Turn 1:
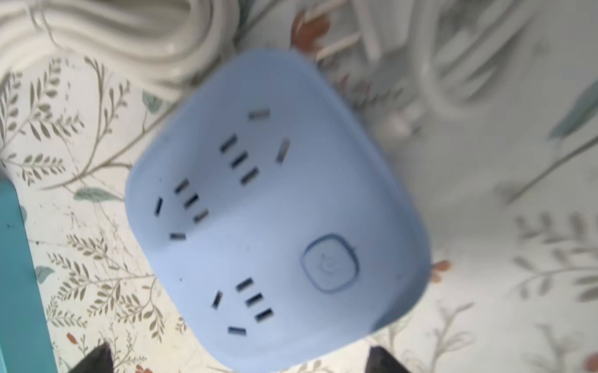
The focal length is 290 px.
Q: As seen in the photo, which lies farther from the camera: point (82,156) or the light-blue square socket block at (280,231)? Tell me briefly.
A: Looks like point (82,156).
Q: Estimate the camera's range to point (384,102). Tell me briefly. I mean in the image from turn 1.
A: About 0.118 m from the camera.
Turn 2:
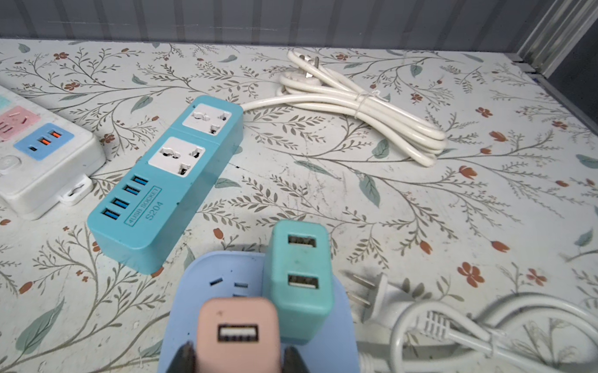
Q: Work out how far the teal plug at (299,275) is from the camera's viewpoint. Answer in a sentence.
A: The teal plug at (299,275) sits about 0.123 m away.
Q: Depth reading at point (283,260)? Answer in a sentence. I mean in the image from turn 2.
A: The camera is 0.125 m from point (283,260).
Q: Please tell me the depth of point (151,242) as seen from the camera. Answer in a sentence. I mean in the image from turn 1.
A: The depth is 0.113 m.
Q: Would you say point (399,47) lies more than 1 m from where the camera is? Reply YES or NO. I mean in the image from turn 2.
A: NO
